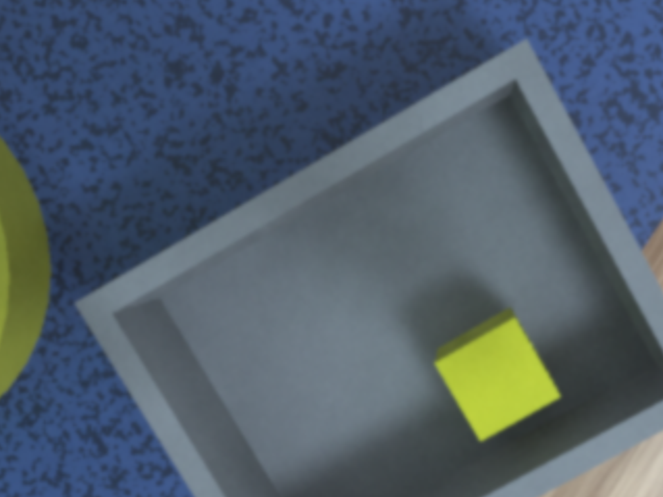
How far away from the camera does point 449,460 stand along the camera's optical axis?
25.9 cm

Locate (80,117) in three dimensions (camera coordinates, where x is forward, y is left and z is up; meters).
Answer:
(0.273, 0.069, 0.036)

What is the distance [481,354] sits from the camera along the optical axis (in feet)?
0.763

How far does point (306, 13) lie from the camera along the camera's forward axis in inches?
10.29

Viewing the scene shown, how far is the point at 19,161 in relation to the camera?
0.905 ft

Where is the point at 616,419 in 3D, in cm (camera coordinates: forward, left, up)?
(22.2, -7.2, -4.3)

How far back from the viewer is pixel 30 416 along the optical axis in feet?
0.919

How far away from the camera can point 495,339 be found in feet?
0.761

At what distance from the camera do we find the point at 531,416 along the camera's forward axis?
10.05 inches

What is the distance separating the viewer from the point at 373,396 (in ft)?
0.858
